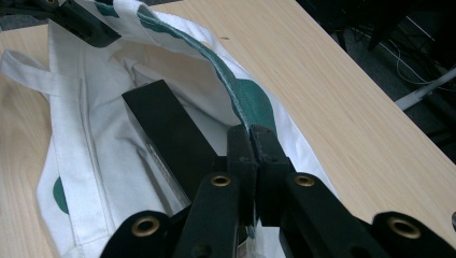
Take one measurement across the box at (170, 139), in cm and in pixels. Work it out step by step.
Physical span: about 5.3 cm
Endpoints: (151, 152), (195, 123)
Span in the image = sqrt((195 - 151)^2 + (152 - 123)^2) = 53 px
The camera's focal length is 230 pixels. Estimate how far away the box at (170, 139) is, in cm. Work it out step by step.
Distance from the camera = focal length * physical span / span in the image = 230 * 5.3 / 53 = 23.0 cm
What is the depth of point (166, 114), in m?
0.242
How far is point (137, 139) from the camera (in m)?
0.269
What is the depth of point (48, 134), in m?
0.263
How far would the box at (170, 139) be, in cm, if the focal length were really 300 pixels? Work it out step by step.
Distance from the camera = focal length * physical span / span in the image = 300 * 5.3 / 53 = 30.0 cm
